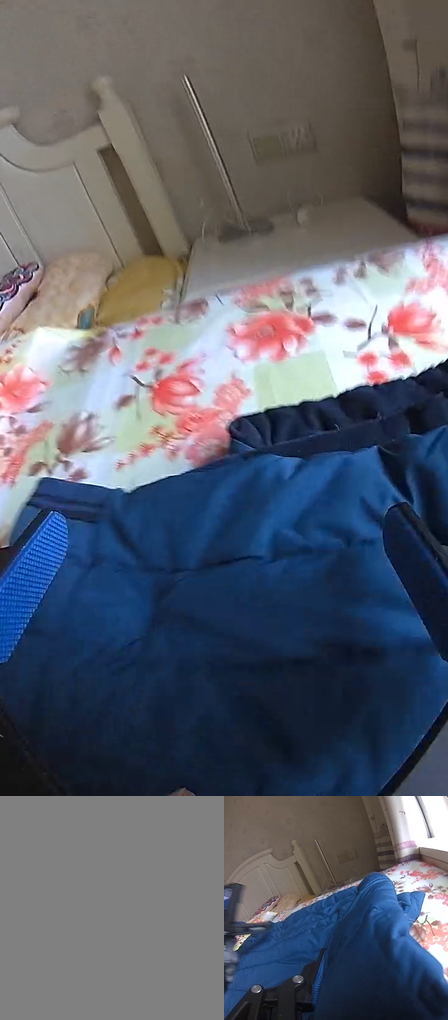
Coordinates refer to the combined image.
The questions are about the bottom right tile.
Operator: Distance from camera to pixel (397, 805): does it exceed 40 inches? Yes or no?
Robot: no
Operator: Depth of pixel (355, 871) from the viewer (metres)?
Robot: 1.237 metres
